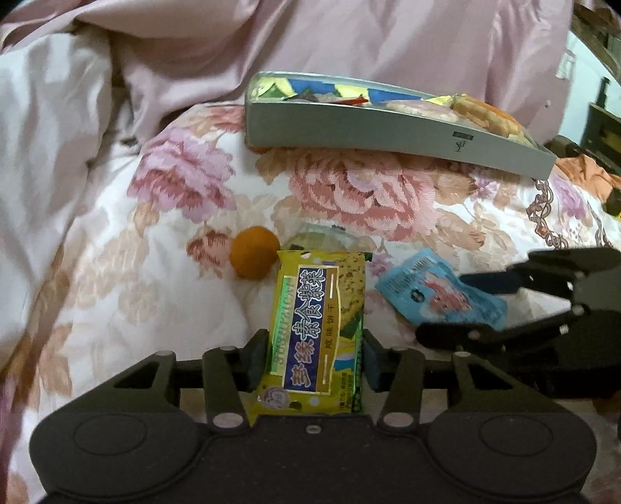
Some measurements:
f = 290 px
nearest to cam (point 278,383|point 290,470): point 290,470
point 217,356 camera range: 9.0 centimeters
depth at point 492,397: 6.0 centimeters
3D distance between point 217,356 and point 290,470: 5.3 centimeters
